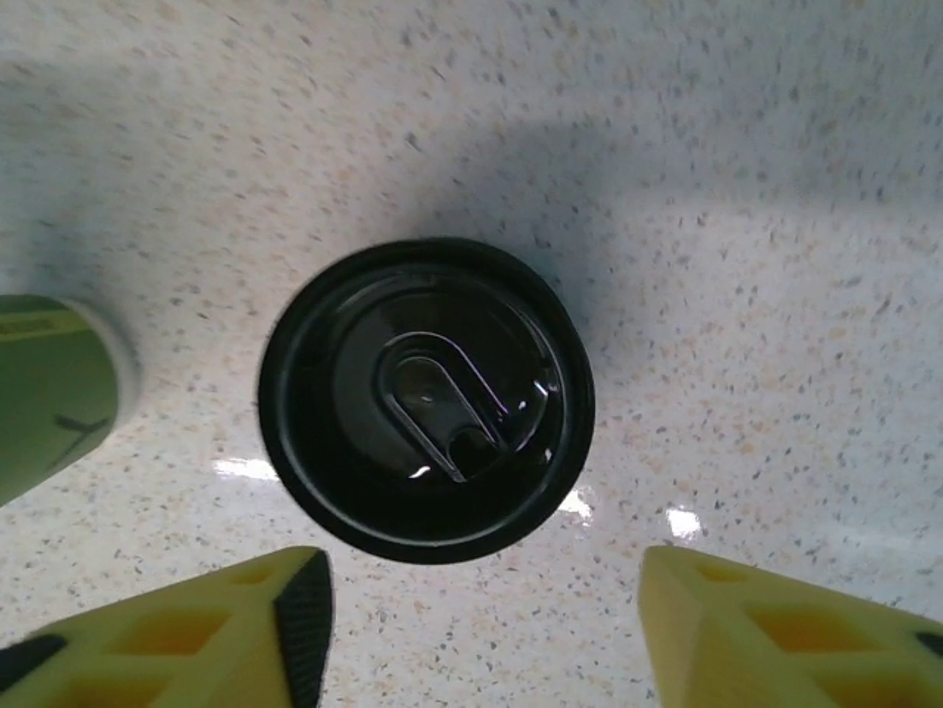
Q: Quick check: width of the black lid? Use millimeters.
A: about 92 millimetres
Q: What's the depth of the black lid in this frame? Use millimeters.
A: about 176 millimetres
